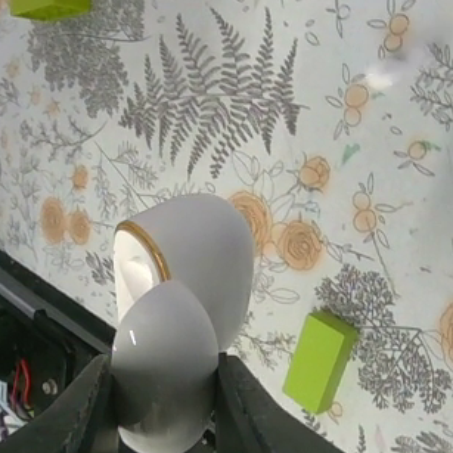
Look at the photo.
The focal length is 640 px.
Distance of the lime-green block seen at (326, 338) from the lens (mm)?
328 millimetres

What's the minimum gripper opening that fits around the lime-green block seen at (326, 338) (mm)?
27 millimetres

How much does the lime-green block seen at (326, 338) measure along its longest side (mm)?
52 millimetres

